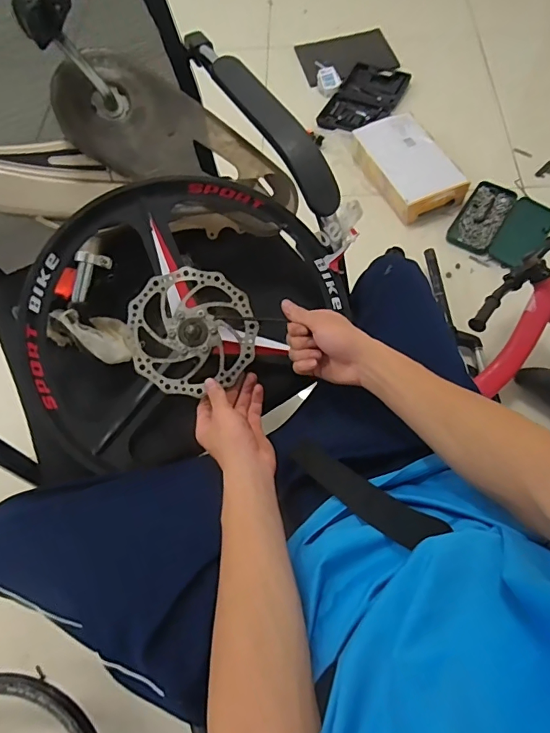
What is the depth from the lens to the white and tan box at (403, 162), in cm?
138.0
